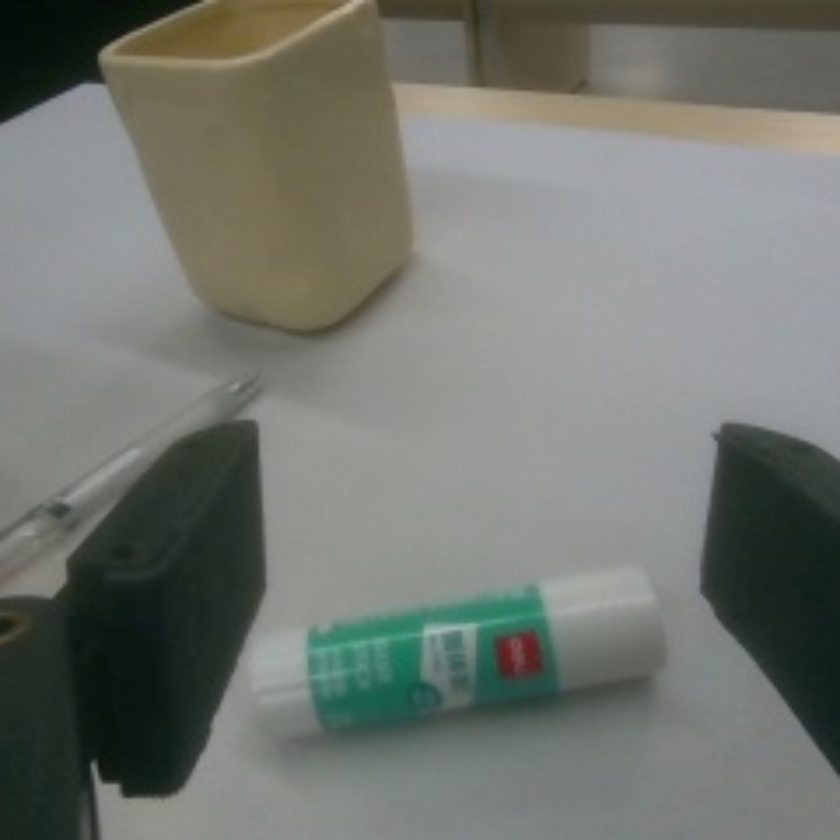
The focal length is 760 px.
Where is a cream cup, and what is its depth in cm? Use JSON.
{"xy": [271, 159], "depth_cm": 25.9}
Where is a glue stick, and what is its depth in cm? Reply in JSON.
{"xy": [463, 656], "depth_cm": 17.4}
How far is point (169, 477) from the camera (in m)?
0.086
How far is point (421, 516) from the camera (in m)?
0.236
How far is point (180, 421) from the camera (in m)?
0.280
